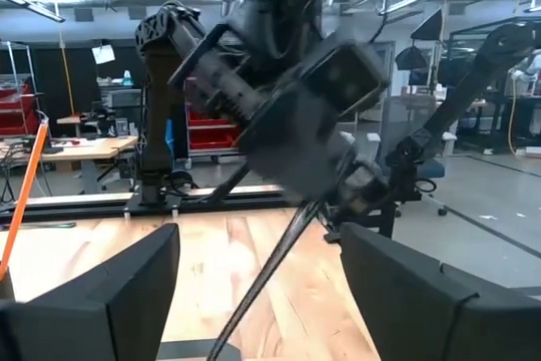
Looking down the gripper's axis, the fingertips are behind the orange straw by 16.4 centimetres.
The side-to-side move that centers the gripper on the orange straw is 17.9 centimetres to the left.
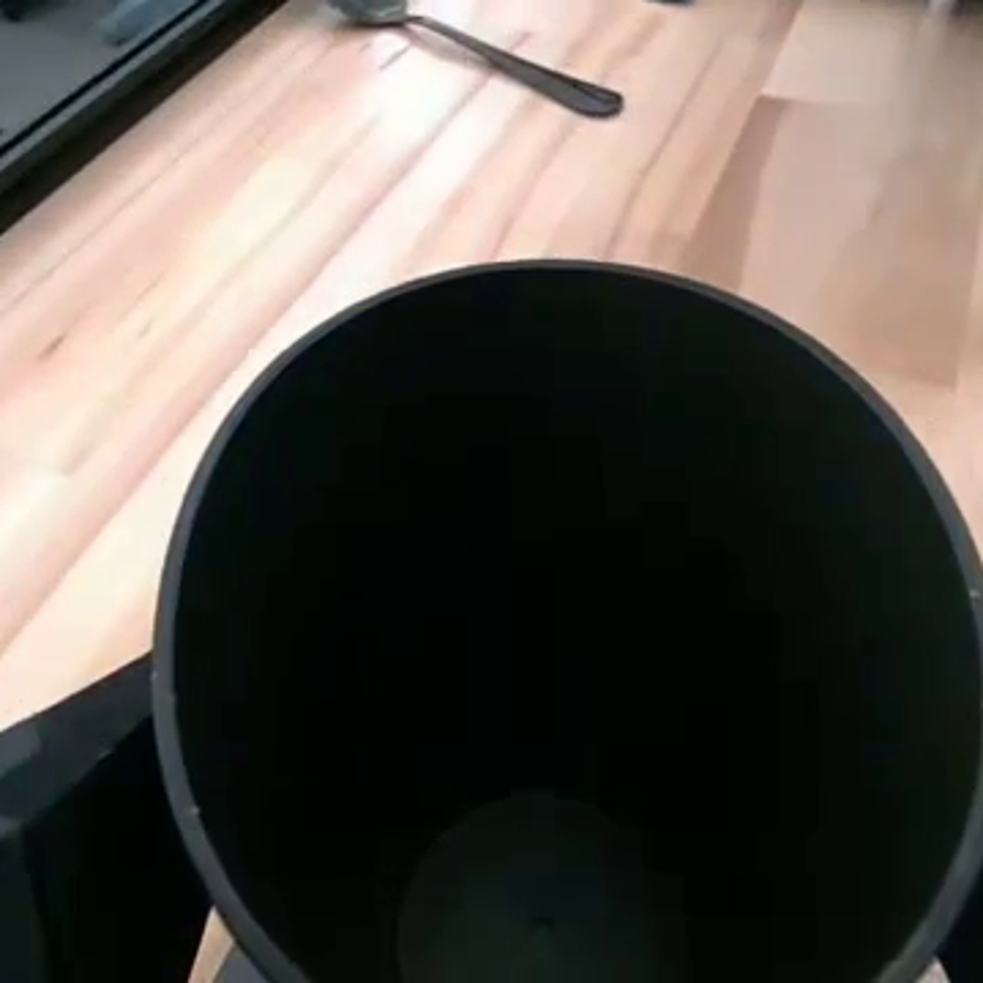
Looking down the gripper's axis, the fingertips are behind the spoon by 32.8 centimetres.
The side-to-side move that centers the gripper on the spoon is 2.9 centimetres to the right.
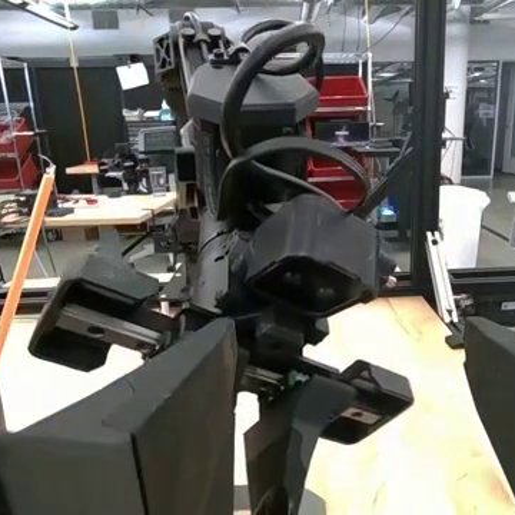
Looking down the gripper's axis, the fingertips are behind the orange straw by 16.8 centimetres.
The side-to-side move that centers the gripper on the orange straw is 17.4 centimetres to the left.
